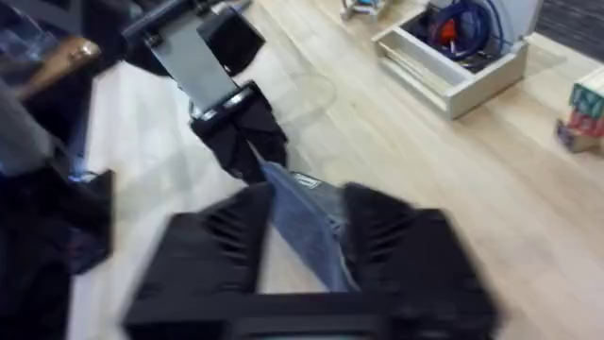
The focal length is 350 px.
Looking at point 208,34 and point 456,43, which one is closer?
point 208,34

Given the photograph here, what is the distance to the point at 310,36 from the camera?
0.677 m

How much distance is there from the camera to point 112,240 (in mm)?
545

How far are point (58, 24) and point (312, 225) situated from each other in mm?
354

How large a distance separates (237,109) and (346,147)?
15.6 cm

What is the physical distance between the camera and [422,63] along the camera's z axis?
1.630 ft

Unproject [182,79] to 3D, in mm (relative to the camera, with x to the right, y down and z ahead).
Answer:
(-147, -102, 411)

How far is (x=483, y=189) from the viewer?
1.213 feet

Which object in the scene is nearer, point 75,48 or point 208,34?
point 208,34

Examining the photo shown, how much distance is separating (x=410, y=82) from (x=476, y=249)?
0.255 m

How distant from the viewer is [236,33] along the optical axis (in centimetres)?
46.0

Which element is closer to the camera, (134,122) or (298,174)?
(298,174)

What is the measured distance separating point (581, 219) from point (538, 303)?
0.092 m

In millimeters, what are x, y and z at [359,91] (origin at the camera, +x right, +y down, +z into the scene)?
(82, -114, 534)

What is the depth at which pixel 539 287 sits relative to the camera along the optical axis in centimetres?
29.9

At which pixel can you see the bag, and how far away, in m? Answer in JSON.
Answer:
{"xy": [307, 222], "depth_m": 0.340}

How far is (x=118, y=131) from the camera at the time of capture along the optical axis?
0.741 m

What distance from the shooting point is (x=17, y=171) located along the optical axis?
46.1 cm
